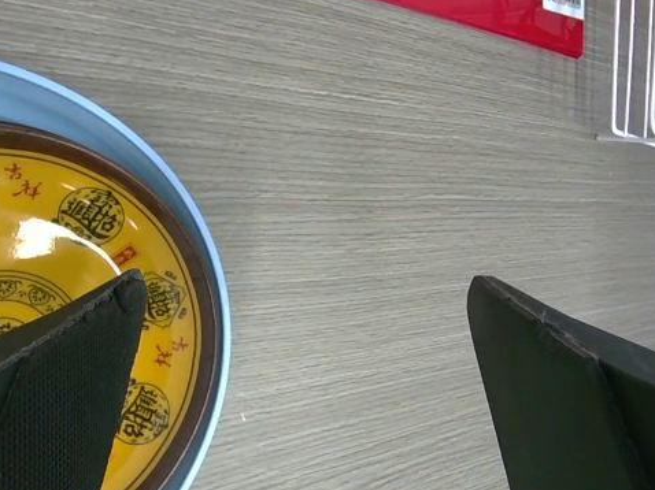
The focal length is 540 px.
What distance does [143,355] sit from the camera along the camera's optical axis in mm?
203

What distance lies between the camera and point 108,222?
0.193 meters

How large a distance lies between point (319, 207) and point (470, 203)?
109 millimetres

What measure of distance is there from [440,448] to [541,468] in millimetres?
227

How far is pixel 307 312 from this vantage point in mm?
267

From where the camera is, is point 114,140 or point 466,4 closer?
point 114,140

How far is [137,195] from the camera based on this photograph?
0.195 meters

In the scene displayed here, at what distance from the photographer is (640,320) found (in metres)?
0.443

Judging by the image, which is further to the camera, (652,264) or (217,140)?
(652,264)

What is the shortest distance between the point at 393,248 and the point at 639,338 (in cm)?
27.3

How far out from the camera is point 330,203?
0.893 ft

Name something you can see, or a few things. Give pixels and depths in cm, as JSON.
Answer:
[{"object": "yellow plate", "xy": [7, 229], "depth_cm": 17.9}]

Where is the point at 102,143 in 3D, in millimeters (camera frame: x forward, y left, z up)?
(189, 80, 36)

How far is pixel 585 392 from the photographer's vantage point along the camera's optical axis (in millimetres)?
90

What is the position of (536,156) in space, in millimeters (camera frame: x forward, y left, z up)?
(363, -142, 60)

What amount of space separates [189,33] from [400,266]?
0.527 feet

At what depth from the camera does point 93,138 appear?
0.187 metres

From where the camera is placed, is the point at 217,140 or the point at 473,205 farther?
the point at 473,205
